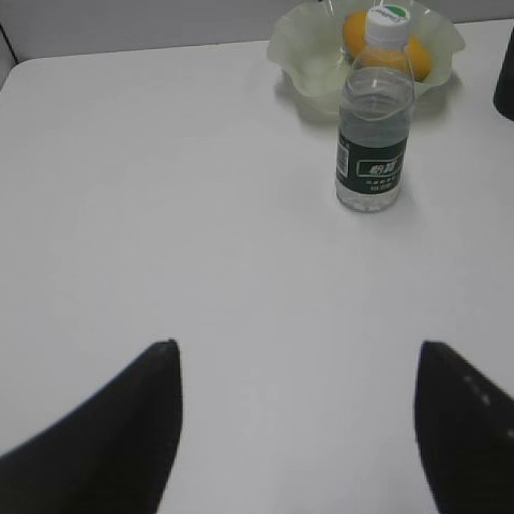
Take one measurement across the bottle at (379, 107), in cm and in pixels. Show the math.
Actual span ≈ 5.5 cm
Endpoints: (340, 103), (412, 112)
Span in pixels = sqrt((412 - 340)^2 + (112 - 103)^2) = 73 px
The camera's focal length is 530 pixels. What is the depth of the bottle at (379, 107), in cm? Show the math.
Distance from the camera = focal length * actual span / span in pixels = 530 * 5.5 / 73 = 39.9 cm
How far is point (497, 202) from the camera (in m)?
0.482
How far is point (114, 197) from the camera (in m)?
0.504
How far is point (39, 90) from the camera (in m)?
0.631
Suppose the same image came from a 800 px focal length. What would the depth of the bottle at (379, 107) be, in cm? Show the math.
Distance from the camera = focal length * actual span / span in pixels = 800 * 5.5 / 73 = 60.3 cm
